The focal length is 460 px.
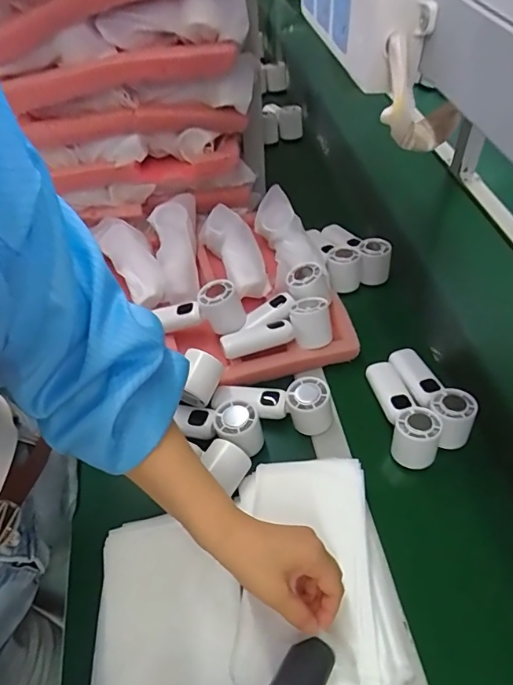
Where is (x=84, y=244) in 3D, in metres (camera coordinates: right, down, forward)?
(-0.127, -0.070, 0.358)

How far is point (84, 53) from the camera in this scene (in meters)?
0.661

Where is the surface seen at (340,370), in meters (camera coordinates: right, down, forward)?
(0.123, 0.044, 0.655)

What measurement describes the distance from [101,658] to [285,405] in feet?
1.102

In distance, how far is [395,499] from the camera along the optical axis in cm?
53.4

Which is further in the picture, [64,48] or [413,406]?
[64,48]

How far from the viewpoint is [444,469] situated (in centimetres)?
55.1

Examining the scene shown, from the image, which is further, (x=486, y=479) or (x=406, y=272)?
(x=406, y=272)

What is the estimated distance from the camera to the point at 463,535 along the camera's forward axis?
0.496 meters

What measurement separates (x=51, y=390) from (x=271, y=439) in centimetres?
29.6

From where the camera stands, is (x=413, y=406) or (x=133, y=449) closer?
(x=133, y=449)

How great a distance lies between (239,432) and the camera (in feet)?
1.708

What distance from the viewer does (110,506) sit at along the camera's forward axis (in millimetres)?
518

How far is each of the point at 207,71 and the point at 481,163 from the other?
61.5 centimetres

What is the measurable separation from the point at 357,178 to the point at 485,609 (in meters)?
0.919

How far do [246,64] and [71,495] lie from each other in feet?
2.083

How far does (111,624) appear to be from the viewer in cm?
44.1

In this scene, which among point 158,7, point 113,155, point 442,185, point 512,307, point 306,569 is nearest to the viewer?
point 306,569

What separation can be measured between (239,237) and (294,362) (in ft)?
0.757

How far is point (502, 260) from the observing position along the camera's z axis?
0.852 metres

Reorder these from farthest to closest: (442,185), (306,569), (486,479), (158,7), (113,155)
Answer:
(442,185), (113,155), (158,7), (486,479), (306,569)

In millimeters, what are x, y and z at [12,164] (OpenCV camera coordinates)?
(-119, -85, 244)

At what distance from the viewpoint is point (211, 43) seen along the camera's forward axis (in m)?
0.657
